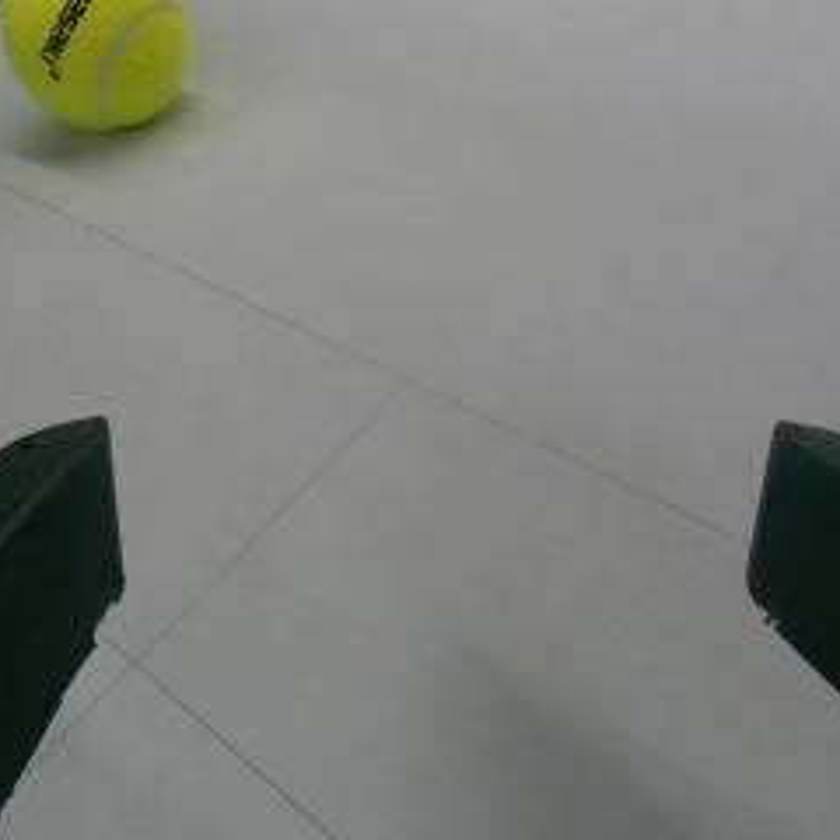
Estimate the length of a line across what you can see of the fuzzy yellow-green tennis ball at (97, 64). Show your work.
Actual span ≈ 6.1 cm
Edge pixels: (12, 64), (187, 64)
Span in the image = 187 - 12 = 175 px
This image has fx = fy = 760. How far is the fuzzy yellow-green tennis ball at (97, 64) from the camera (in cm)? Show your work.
Distance = focal length · actual span / span in the image = 760 · 6.1 / 175 = 26.5 cm
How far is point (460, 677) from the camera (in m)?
0.146
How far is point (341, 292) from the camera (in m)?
0.224
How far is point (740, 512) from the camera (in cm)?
16.4
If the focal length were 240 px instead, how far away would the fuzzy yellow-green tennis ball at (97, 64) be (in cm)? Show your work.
Distance = focal length · actual span / span in the image = 240 · 6.1 / 175 = 8.4 cm
